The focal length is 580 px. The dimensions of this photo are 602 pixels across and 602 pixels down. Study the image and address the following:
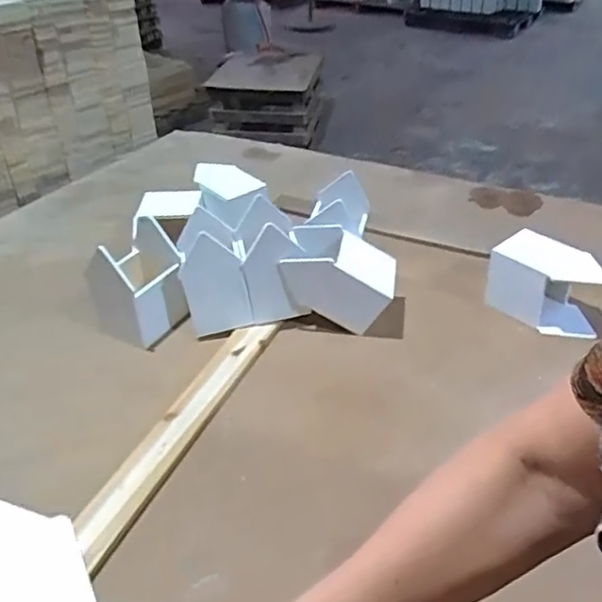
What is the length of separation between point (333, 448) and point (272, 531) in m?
0.122

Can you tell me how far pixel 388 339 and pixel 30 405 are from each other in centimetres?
45.2

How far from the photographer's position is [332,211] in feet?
2.640

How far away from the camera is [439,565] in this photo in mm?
364

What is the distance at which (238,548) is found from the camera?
58.0 cm

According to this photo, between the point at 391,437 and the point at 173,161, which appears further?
the point at 173,161

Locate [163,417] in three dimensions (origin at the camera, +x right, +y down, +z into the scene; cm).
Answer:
(-16.1, 13.6, 69.4)

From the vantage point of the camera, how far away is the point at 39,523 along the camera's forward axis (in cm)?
28.5

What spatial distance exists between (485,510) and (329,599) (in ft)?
0.374

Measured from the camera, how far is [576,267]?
2.426ft

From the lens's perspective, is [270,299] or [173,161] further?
[173,161]

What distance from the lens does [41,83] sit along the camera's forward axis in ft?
3.623

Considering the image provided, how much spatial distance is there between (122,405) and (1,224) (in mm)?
570

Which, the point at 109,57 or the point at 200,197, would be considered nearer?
the point at 200,197

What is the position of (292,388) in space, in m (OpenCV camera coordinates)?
(-0.010, 0.110, 0.740)

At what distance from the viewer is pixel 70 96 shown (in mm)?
1170

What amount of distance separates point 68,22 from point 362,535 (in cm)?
103.2

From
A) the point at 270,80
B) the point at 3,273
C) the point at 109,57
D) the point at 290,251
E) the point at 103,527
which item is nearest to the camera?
the point at 103,527

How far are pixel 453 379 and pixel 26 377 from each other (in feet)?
1.710

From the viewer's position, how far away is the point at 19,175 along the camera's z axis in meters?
1.171

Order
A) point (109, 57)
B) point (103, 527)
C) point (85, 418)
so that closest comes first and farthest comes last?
point (103, 527) → point (85, 418) → point (109, 57)

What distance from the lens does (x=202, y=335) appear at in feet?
2.616

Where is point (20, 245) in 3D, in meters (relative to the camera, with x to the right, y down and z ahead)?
(-0.486, -0.097, 1.018)
